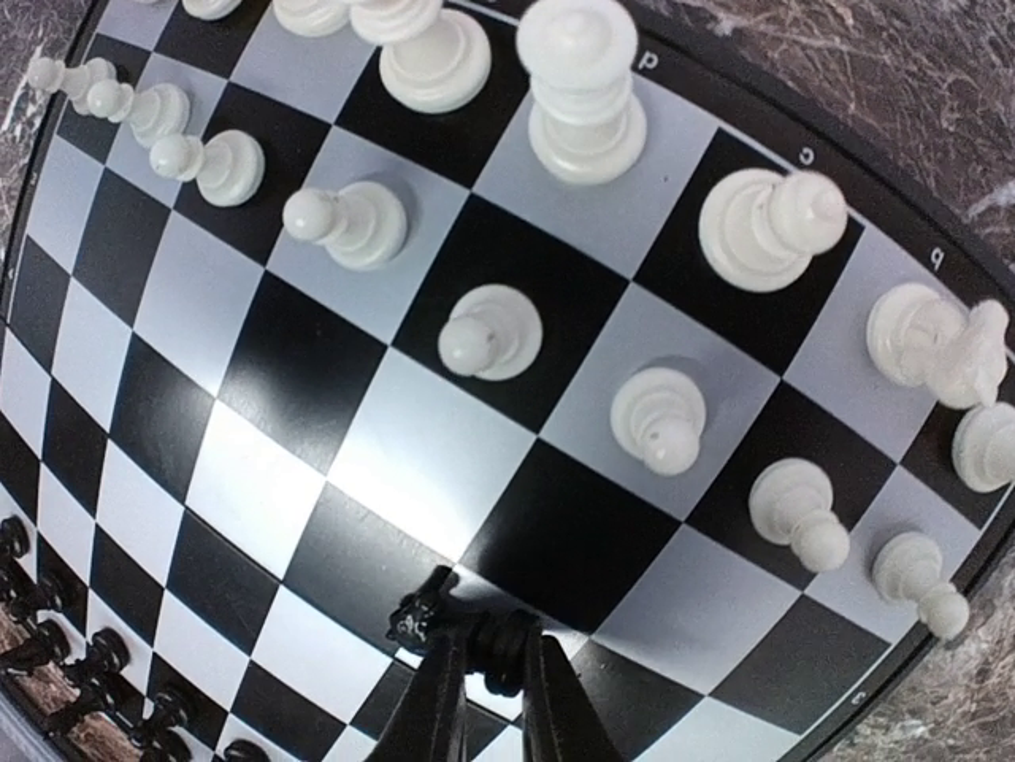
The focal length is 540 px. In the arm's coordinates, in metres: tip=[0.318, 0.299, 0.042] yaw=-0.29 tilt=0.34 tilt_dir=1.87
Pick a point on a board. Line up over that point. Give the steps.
Board: pixel (245, 448)
Spot straight below the gripper: (504, 627)
Error right in the image ≈ -0.058 m
Error up in the image ≈ 0.034 m
Image right, in the arm's axes = (cos(yaw), sin(yaw)) = (cos(-0.29), sin(-0.29)) = (0.958, -0.286)
Image up, in the arm's axes = (-sin(yaw), cos(yaw)) = (0.286, 0.958)
Move = error right × image right + error up × image up = -0.058 × (0.958, -0.286) + 0.034 × (0.286, 0.958) = (-0.046, 0.049) m
Goal = tip + move = (0.318, 0.299) + (-0.046, 0.049) = (0.272, 0.348) m
Length of the move = √((-0.046)² + 0.049²) = 0.067 m
Lined up before the move (within 0.02 m)? 0.067 ≥ 0.02, so no
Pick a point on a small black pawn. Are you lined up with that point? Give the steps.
Small black pawn: pixel (51, 643)
Spot straight below the gripper: (504, 627)
Error right in the image ≈ -0.177 m
Error up in the image ≈ -0.057 m
Image right, in the arm's axes = (cos(yaw), sin(yaw)) = (cos(-0.29), sin(-0.29)) = (0.958, -0.286)
Image up, in the arm's axes = (-sin(yaw), cos(yaw)) = (0.286, 0.958)
Move = error right × image right + error up × image up = -0.177 × (0.958, -0.286) + (-0.057) × (0.286, 0.958) = (-0.186, -0.004) m
Goal = tip + move = (0.318, 0.299) + (-0.186, -0.004) = (0.132, 0.295) m
Length of the move = √((-0.186)² + (-0.004)²) = 0.186 m
Lined up (within 0.02 m)? 0.186 ≥ 0.02, so no
